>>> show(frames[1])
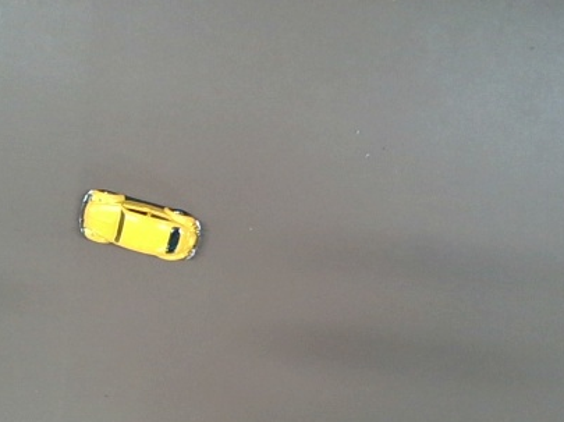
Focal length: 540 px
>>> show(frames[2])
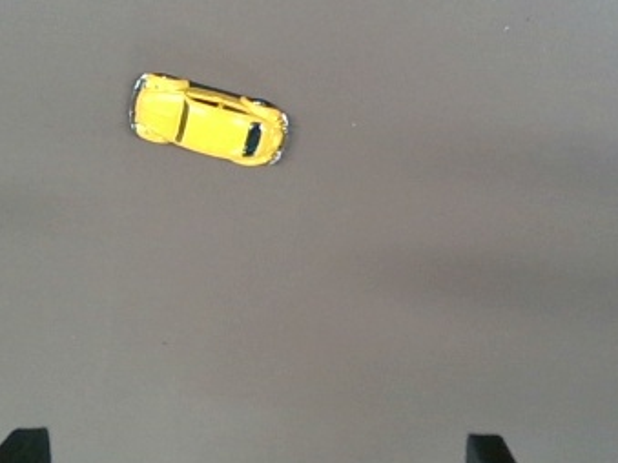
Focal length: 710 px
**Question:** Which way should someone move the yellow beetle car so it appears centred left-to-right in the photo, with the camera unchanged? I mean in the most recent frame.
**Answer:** right

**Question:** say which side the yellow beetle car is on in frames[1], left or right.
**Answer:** left

